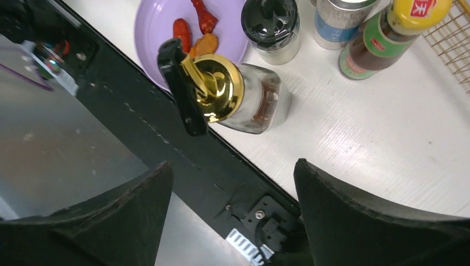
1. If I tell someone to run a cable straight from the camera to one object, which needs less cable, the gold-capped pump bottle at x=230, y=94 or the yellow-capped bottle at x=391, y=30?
The gold-capped pump bottle
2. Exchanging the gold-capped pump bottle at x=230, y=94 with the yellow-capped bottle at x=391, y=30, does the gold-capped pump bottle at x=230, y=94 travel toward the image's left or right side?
Right
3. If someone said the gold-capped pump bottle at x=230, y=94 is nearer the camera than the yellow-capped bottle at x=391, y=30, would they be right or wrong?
Right
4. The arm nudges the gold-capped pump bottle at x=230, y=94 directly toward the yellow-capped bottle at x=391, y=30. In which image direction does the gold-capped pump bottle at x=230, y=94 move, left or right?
Right
